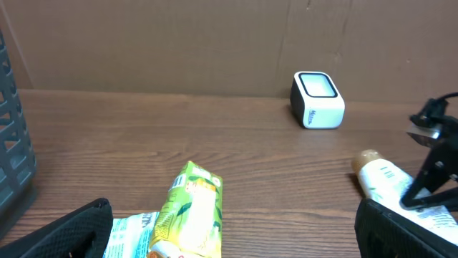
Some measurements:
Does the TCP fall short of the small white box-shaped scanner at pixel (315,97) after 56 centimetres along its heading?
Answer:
No
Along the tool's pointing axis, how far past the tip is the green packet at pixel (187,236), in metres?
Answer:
Around 0.08 metres
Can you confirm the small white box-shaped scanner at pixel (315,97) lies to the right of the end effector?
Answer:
Yes
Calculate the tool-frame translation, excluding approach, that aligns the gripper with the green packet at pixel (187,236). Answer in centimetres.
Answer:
4 centimetres to the left, 12 centimetres down
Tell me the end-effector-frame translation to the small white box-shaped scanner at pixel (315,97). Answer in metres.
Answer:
0.18 metres to the right, 0.08 metres down, 0.39 metres forward
